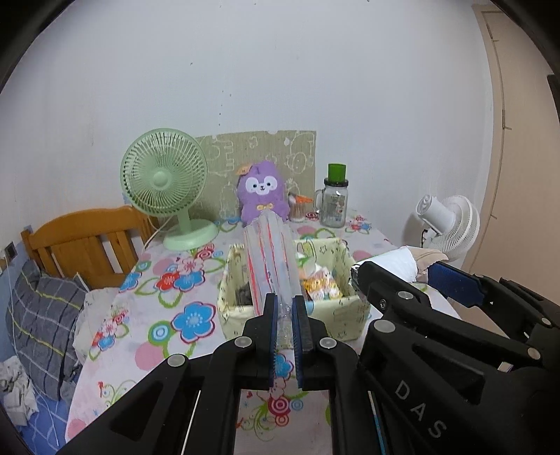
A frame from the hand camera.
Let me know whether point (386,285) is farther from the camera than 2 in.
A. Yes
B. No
A
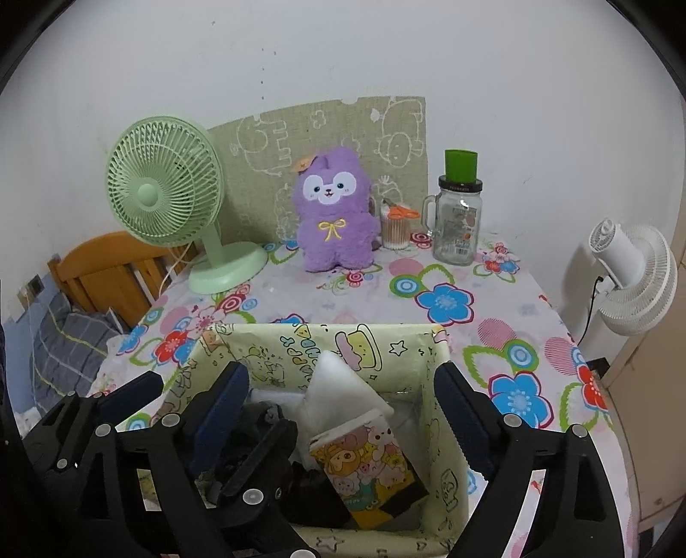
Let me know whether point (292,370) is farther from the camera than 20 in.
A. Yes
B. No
B
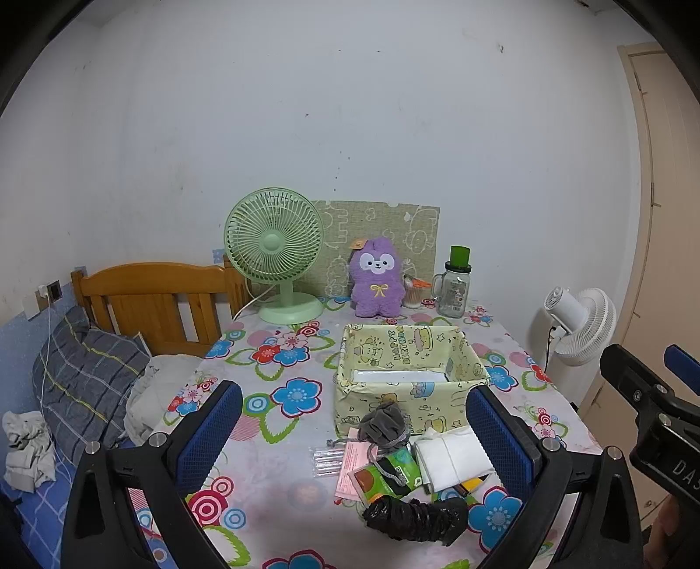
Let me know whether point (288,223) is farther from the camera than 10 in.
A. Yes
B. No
A
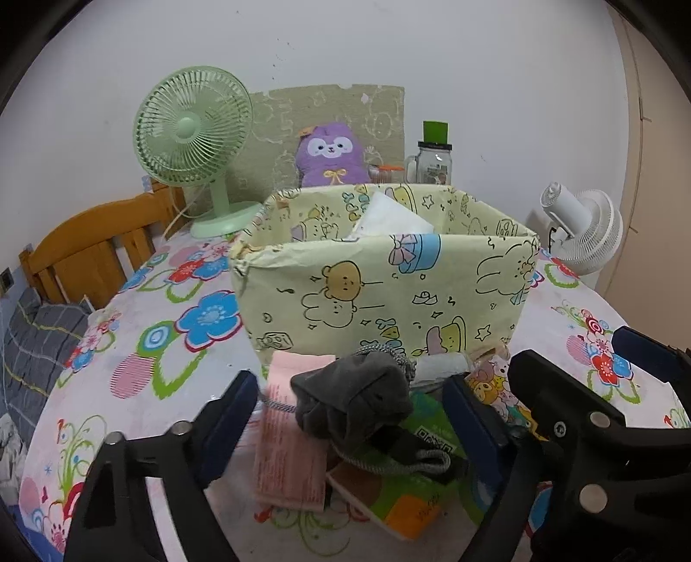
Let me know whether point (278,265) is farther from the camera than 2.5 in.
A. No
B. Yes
B
